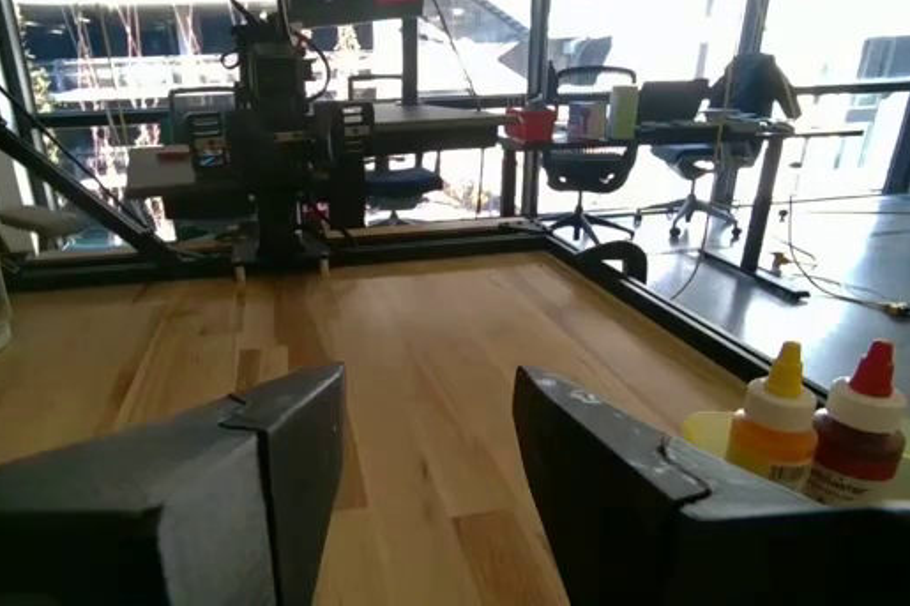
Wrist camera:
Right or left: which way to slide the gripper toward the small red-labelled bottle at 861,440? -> Right.
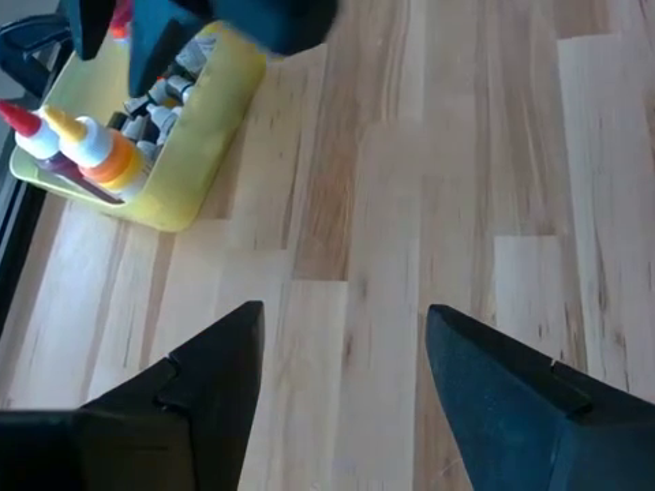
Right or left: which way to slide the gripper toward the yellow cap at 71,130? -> Left.
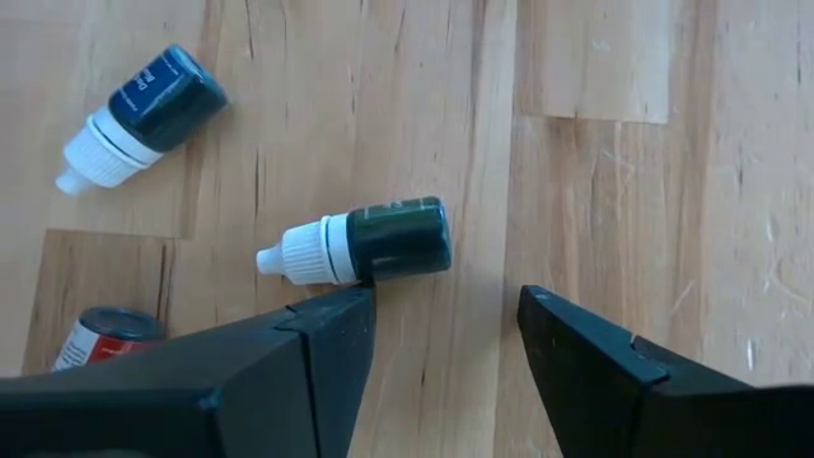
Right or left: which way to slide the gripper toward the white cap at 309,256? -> Left.
